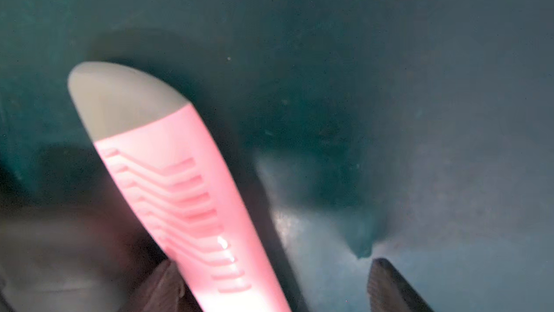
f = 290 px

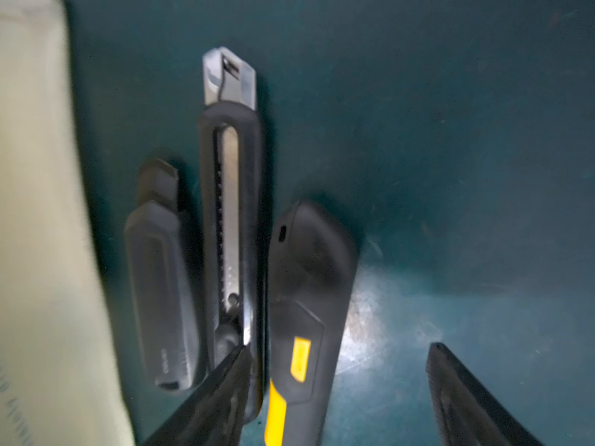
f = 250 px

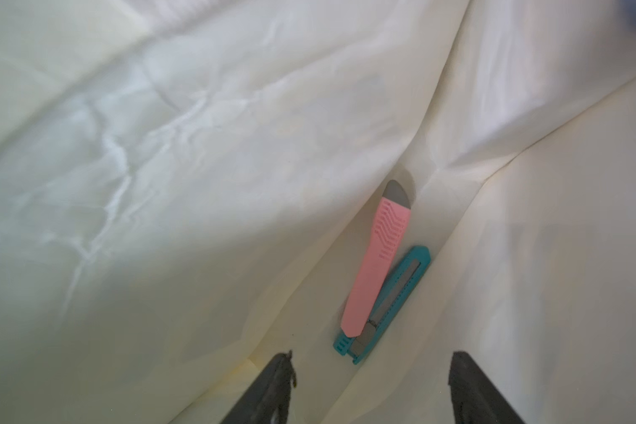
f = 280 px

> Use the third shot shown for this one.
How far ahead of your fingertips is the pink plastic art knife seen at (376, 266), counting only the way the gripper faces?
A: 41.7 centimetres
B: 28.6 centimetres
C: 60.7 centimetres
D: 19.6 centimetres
D
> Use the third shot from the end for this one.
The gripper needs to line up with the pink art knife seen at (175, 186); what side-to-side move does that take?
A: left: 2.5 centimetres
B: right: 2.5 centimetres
A
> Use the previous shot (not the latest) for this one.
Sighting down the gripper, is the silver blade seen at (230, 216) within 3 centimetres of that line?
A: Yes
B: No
B
